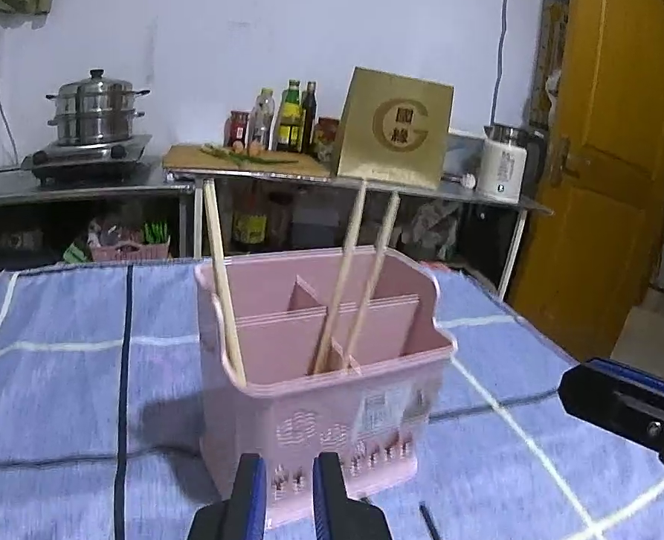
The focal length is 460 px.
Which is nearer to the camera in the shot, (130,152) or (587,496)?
(587,496)

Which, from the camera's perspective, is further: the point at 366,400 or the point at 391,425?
the point at 391,425

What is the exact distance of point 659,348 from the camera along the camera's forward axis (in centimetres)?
232.4

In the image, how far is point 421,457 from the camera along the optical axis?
327 mm

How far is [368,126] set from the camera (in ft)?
3.934

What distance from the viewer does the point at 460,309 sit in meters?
0.590

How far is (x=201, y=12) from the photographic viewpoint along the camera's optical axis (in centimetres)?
134.5

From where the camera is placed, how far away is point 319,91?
1.547 m

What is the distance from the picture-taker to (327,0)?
4.673 ft

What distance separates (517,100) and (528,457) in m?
1.748

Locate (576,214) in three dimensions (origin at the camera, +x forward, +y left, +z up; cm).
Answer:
(153.4, -91.3, 23.9)

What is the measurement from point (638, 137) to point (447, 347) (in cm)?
178.4

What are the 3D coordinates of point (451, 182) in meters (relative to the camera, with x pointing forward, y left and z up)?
(1.469, -0.396, 0.297)

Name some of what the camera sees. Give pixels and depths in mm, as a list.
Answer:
- pink plastic utensil caddy (325, 393): 231 mm

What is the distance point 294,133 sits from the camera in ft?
5.014

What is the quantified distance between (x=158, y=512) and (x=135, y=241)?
1022mm

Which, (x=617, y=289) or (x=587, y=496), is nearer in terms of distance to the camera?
(x=587, y=496)

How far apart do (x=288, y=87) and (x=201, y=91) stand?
295mm
